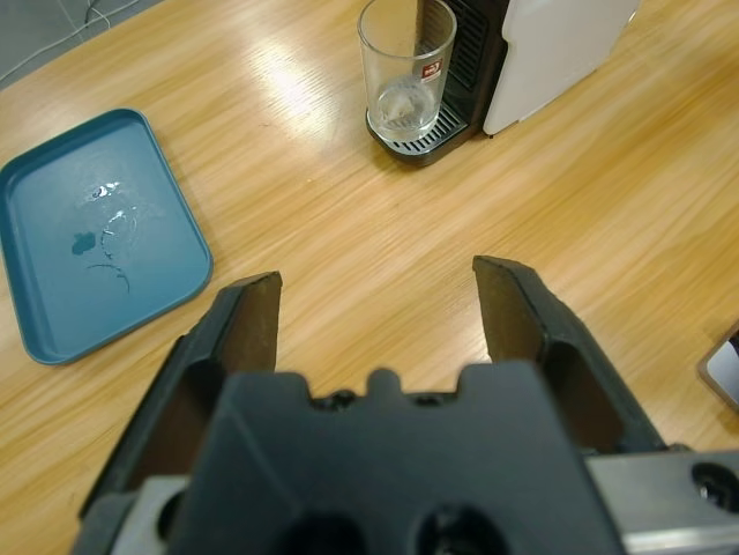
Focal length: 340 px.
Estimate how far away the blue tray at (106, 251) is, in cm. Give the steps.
Physical size ≈ 17.0 cm
Opposite edges: (7, 276), (179, 192)
Size in the image = √((179 − 7)² + (276 − 192)²) = 191 px
Distance from the camera = focal length × physical size / size in the image = 340 × 17.0 / 191 = 30.3 cm
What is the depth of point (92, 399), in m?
0.278
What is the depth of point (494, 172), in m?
0.336
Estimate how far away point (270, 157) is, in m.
0.346
